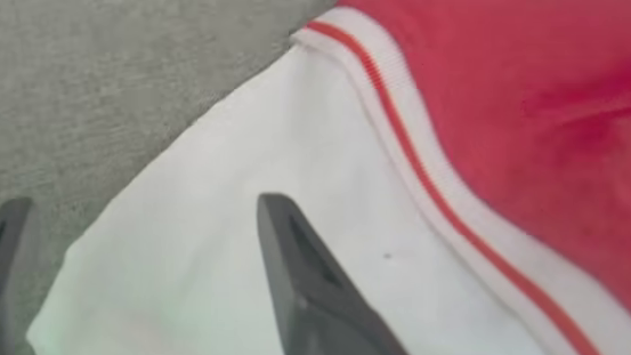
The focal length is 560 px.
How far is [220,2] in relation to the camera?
0.602 ft

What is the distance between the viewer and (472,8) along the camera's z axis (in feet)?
0.686

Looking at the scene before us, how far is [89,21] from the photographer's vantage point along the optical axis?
0.166 metres

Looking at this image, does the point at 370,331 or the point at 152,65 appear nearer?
the point at 370,331

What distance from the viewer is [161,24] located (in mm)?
174

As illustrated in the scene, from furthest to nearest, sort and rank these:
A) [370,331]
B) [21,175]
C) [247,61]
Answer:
[247,61] > [21,175] > [370,331]

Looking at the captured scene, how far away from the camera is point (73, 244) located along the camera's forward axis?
0.142 meters

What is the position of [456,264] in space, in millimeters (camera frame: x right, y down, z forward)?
(38, 25, 176)

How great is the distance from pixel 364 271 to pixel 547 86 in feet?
0.293

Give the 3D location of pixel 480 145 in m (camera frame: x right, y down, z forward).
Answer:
(0.049, -0.010, 0.190)

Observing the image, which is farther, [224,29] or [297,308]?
[224,29]

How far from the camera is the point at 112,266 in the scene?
0.144m

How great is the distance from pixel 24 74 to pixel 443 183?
0.130 metres

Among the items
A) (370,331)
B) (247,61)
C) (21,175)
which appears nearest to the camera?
(370,331)

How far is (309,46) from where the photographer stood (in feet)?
0.614

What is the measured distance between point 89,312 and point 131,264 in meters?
0.017

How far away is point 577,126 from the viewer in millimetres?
201

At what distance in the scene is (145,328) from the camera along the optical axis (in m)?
0.142

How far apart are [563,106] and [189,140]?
12.1 centimetres

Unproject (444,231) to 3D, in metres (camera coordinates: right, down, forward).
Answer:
(0.035, 0.015, 0.176)

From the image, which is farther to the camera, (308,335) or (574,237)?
(574,237)

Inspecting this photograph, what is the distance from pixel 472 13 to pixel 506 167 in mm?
56

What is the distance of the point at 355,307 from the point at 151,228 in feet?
0.277
